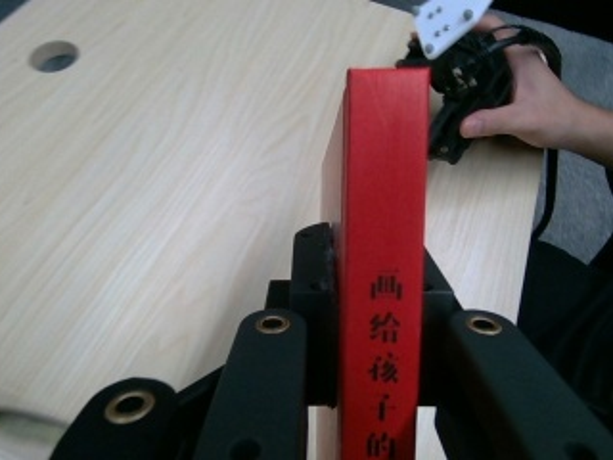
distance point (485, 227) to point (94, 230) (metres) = 0.338
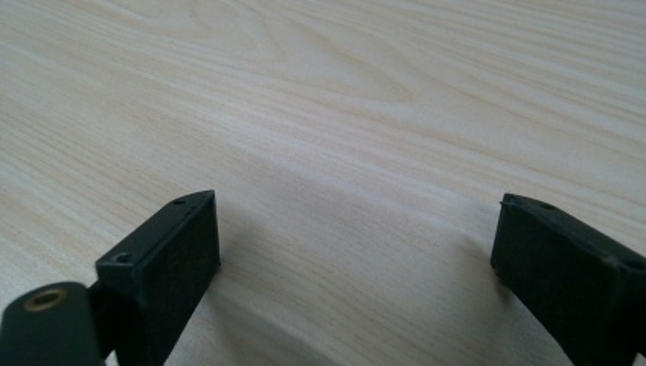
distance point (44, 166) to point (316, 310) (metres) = 0.109
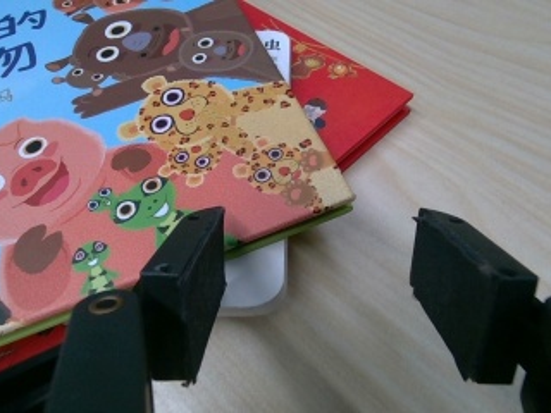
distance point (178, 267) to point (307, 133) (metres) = 0.067
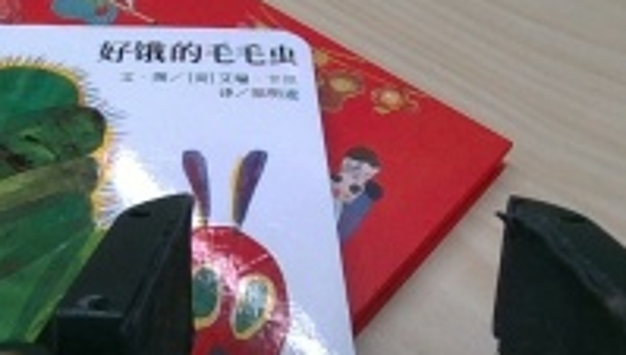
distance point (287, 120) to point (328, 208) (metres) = 0.028
